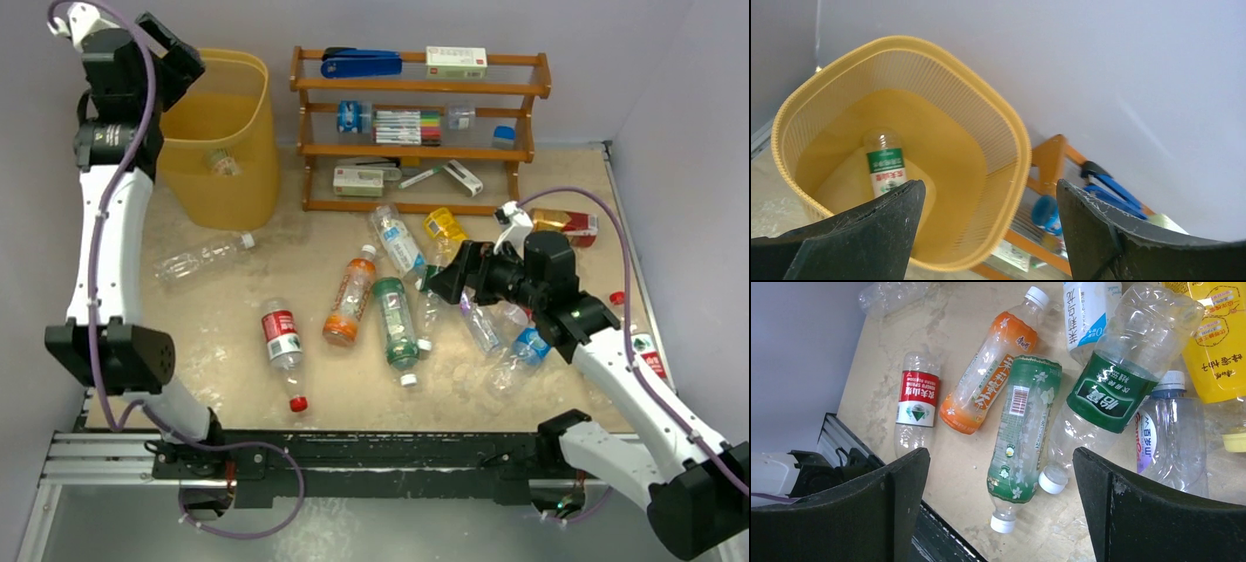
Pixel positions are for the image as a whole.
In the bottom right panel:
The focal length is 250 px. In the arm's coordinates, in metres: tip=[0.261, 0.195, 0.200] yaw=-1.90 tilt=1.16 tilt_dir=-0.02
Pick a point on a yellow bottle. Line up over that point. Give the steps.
Yellow bottle: pixel (1218, 335)
Going straight down, the gripper lands at: (1092, 460)
Gap right in the picture ~ 0.124 m
Gap up in the picture ~ 0.095 m
Picture right, in the arm's axes = (cos(yaw), sin(yaw)) = (cos(-1.90), sin(-1.90)) = (-0.323, -0.946)
Picture up, in the arm's axes = (-sin(yaw), cos(yaw)) = (0.946, -0.323)
Move = gap right * picture right + gap up * picture up = 0.124 * (-0.323, -0.946) + 0.095 * (0.946, -0.323) = (0.050, -0.148) m
New position = tip + move = (0.261, 0.195) + (0.050, -0.148) = (0.311, 0.047) m
Length of the move = sqrt(0.050**2 + (-0.148)**2) = 0.156 m
Lined up before the move (within 0.02 m)? 0.156 >= 0.02, so no
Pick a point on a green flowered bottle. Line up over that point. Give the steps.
Green flowered bottle: pixel (1023, 427)
Going straight down, the gripper lands at: (1092, 460)
Gap right in the picture ~ -0.059 m
Gap up in the picture ~ 0.036 m
Picture right, in the arm's axes = (cos(yaw), sin(yaw)) = (cos(-1.90), sin(-1.90)) = (-0.323, -0.946)
Picture up, in the arm's axes = (-sin(yaw), cos(yaw)) = (0.946, -0.323)
Move = gap right * picture right + gap up * picture up = -0.059 * (-0.323, -0.946) + 0.036 * (0.946, -0.323) = (0.053, 0.044) m
New position = tip + move = (0.261, 0.195) + (0.053, 0.044) = (0.314, 0.239) m
Length of the move = sqrt(0.053**2 + 0.044**2) = 0.069 m
Lined up before the move (within 0.02 m)? 0.069 >= 0.02, so no
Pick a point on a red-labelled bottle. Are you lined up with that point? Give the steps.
Red-labelled bottle: pixel (916, 402)
Going straight down, the gripper lands at: (1092, 460)
Gap right in the picture ~ -0.262 m
Gap up in the picture ~ 0.100 m
Picture right, in the arm's axes = (cos(yaw), sin(yaw)) = (cos(-1.90), sin(-1.90)) = (-0.323, -0.946)
Picture up, in the arm's axes = (-sin(yaw), cos(yaw)) = (0.946, -0.323)
Move = gap right * picture right + gap up * picture up = -0.262 * (-0.323, -0.946) + 0.100 * (0.946, -0.323) = (0.179, 0.216) m
New position = tip + move = (0.261, 0.195) + (0.179, 0.216) = (0.440, 0.411) m
Length of the move = sqrt(0.179**2 + 0.216**2) = 0.281 m
Lined up (within 0.02 m)? 0.281 >= 0.02, so no
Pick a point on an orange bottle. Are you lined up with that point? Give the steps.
Orange bottle: pixel (996, 369)
Going straight down, the gripper lands at: (1092, 460)
Gap right in the picture ~ -0.101 m
Gap up in the picture ~ 0.119 m
Picture right, in the arm's axes = (cos(yaw), sin(yaw)) = (cos(-1.90), sin(-1.90)) = (-0.323, -0.946)
Picture up, in the arm's axes = (-sin(yaw), cos(yaw)) = (0.946, -0.323)
Move = gap right * picture right + gap up * picture up = -0.101 * (-0.323, -0.946) + 0.119 * (0.946, -0.323) = (0.145, 0.057) m
New position = tip + move = (0.261, 0.195) + (0.145, 0.057) = (0.406, 0.252) m
Length of the move = sqrt(0.145**2 + 0.057**2) = 0.156 m
Lined up (within 0.02 m)? 0.156 >= 0.02, so no
